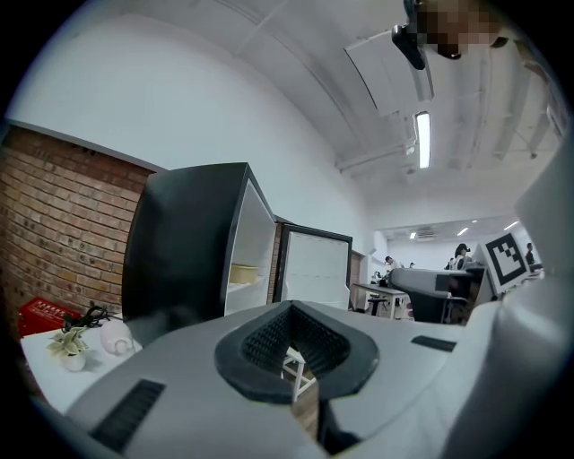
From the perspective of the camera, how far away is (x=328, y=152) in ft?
6.572

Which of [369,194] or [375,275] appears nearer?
[369,194]

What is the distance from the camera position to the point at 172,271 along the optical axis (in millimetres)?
207

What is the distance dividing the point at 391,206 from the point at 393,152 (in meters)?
1.713

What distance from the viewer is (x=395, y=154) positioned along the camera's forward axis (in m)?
1.619

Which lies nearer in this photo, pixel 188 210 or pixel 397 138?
pixel 188 210

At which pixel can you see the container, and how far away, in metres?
[241, 273], 0.340 metres

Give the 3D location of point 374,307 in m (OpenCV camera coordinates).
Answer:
(0.981, 0.886, 1.262)

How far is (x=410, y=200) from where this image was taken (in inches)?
101.10

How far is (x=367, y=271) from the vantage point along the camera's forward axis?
2.831 meters

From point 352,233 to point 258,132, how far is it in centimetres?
218.7

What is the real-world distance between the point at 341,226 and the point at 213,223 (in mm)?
2098

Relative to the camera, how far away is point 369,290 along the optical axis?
2005 mm

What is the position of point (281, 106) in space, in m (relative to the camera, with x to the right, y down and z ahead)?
(-0.082, -1.476, 1.272)

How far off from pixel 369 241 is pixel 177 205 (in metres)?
3.607

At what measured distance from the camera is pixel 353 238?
8.007ft

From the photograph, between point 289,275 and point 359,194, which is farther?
point 359,194

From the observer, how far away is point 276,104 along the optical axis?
1.222 metres
